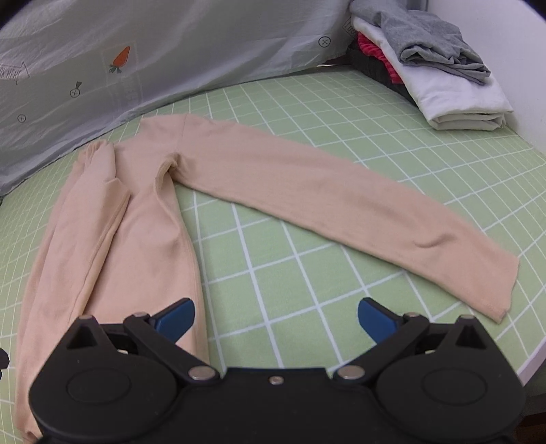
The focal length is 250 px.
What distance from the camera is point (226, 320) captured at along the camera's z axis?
0.182 metres

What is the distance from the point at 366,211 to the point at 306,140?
14.3cm

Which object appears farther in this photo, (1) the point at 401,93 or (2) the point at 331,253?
(1) the point at 401,93

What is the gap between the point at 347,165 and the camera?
274 mm

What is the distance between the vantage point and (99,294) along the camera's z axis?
197 millimetres

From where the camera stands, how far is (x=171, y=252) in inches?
8.47

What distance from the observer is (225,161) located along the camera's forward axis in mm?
299

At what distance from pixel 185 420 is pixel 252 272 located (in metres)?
0.167

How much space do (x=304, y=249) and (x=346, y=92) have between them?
1.210 ft

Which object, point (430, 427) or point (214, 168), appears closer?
point (430, 427)

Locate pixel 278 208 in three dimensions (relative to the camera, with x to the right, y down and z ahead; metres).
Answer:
(0.000, -0.028, 0.242)

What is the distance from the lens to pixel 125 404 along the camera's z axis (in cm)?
3.9

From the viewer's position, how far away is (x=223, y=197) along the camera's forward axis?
0.258 m

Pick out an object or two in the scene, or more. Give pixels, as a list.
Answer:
- cuff [501, 286]

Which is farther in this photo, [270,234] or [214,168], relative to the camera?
[214,168]

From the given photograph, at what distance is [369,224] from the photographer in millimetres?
221

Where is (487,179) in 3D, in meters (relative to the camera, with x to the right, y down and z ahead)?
(0.280, -0.078, 0.248)

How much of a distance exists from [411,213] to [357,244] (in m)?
0.073
